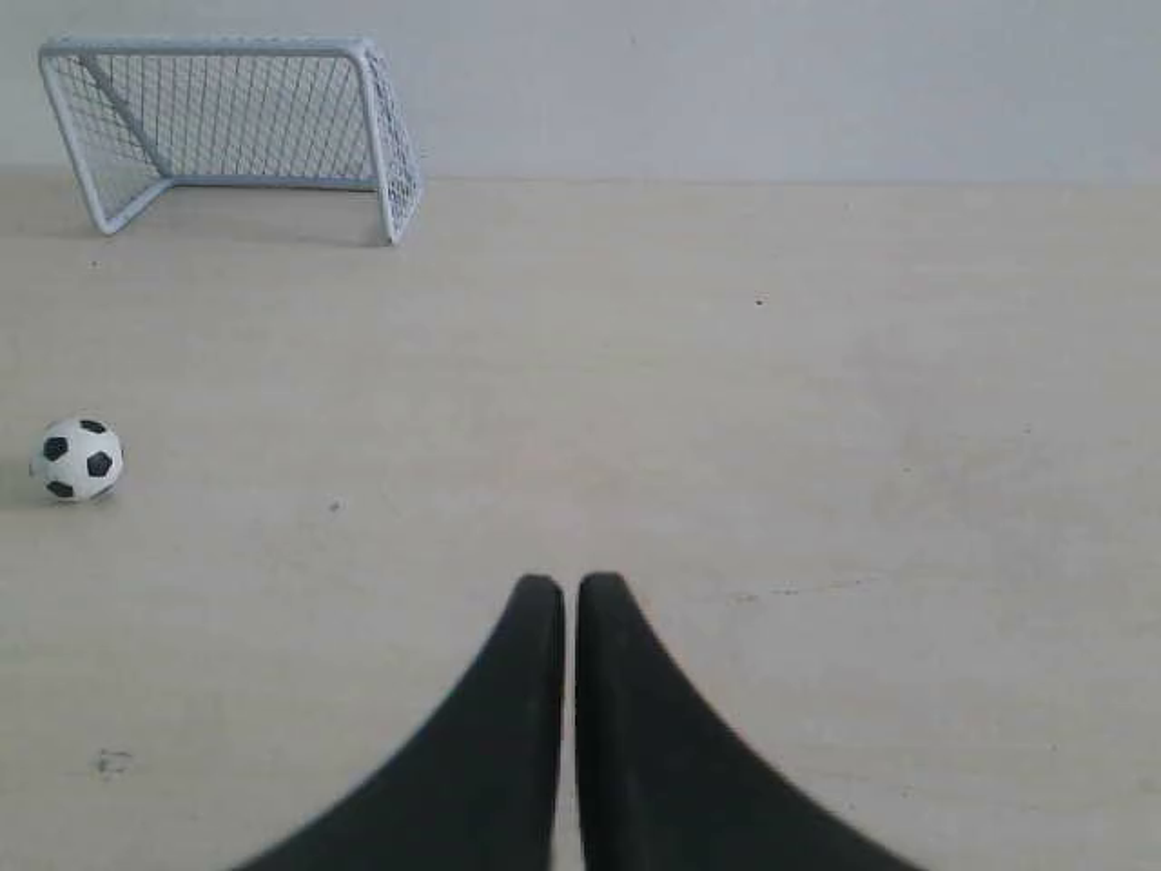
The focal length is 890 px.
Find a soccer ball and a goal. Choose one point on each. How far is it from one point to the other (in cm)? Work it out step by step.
Soccer ball: at (78, 459), depth ≈ 38.0 cm
Goal: at (233, 129), depth ≈ 64.7 cm
Gap in the image plane ≈ 22.2 cm
Depth gap = 64.7 - 38.0 = 26.7 cm
Distance = √(gap in the image plane² + depth gap²) = √(22.2² + 26.7²) = 34.7 cm
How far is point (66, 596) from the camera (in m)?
0.355
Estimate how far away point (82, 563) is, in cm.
36.8
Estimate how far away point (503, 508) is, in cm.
38.9
